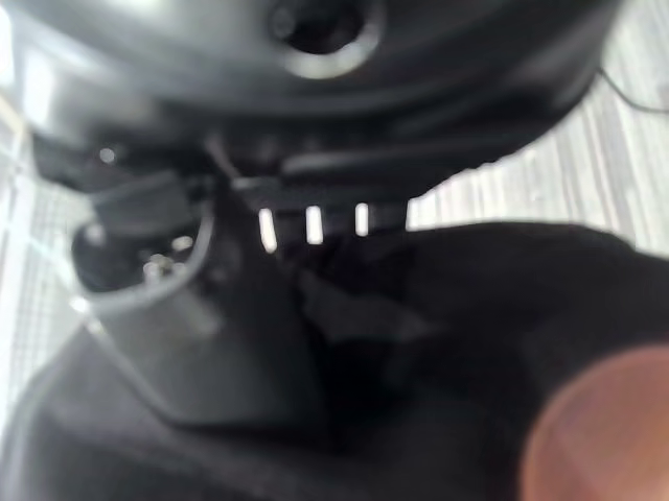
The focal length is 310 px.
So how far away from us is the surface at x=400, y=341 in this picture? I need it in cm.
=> 7.8 centimeters
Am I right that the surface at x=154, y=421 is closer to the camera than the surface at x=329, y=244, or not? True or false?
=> true
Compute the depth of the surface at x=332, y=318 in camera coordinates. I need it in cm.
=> 7.8 centimeters
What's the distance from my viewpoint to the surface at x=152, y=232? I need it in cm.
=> 5.8 centimeters
